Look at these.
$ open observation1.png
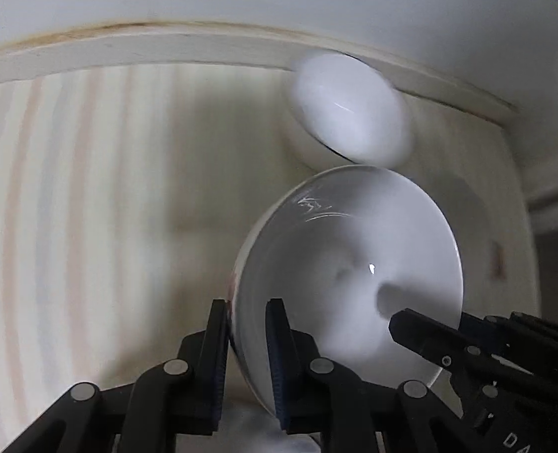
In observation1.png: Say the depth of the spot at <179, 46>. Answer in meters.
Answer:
0.253 meters.
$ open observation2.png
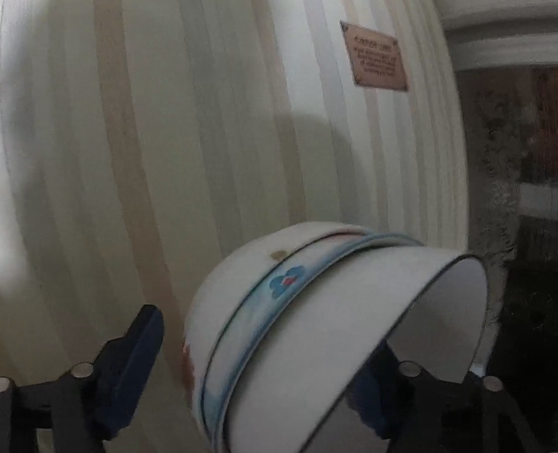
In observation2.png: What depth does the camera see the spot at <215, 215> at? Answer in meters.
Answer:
0.139 meters.
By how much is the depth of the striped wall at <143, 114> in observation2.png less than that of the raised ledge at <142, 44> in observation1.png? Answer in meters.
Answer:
0.127 meters.
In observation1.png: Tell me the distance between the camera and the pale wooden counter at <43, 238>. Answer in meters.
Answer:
0.192 meters.
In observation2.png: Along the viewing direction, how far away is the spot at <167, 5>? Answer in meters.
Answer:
0.107 meters.
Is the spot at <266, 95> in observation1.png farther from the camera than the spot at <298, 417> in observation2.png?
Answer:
Yes.
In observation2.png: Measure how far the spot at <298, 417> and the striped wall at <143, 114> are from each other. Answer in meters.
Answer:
0.120 meters.
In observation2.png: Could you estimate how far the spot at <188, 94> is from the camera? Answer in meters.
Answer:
0.121 meters.
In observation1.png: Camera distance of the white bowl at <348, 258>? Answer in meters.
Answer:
0.149 meters.
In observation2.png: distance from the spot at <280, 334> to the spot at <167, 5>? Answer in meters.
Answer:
0.142 meters.
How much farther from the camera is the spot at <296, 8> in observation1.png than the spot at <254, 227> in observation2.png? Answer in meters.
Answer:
0.092 meters.
